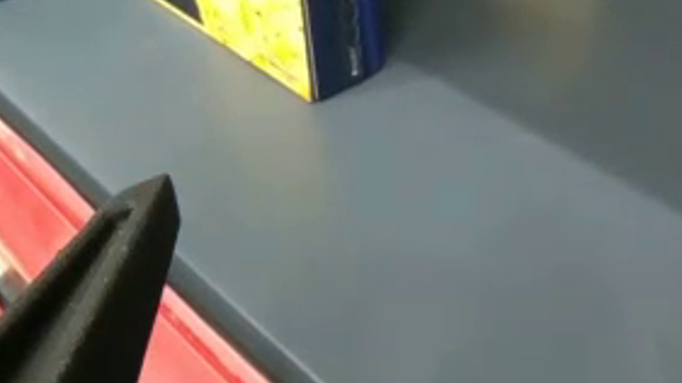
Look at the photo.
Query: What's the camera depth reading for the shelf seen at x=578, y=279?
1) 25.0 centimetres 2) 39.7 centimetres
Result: 1) 25.0 centimetres
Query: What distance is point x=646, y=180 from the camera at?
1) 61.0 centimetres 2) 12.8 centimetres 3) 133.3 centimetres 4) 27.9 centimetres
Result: 4) 27.9 centimetres
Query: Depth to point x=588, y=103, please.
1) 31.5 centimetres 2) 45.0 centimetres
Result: 1) 31.5 centimetres
